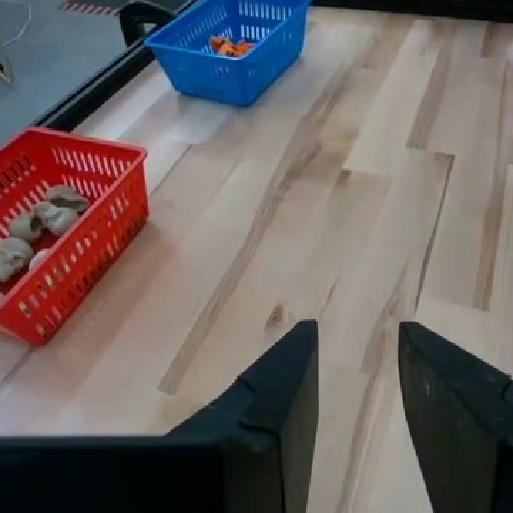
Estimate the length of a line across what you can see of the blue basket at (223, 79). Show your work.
Physical size ≈ 15.4 cm
Opposite edges: (154, 53), (298, 53)
Size in the image = 298 − 154 = 144 px
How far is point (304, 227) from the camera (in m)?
0.347
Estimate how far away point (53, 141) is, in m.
0.347
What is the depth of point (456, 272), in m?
0.311
